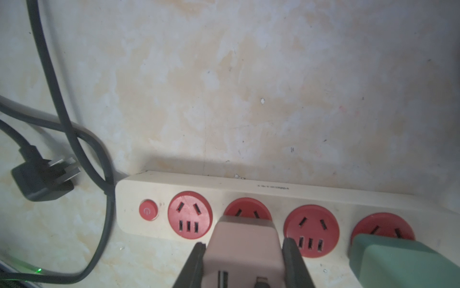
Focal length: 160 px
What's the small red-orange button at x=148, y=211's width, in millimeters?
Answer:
14 mm.
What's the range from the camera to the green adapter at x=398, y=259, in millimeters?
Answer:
78 mm.
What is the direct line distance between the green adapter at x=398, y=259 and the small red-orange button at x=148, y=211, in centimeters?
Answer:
14.5 cm.
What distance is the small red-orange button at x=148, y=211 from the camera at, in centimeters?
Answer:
11.5 cm.
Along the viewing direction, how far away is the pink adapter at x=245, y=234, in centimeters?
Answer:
8.6 cm.
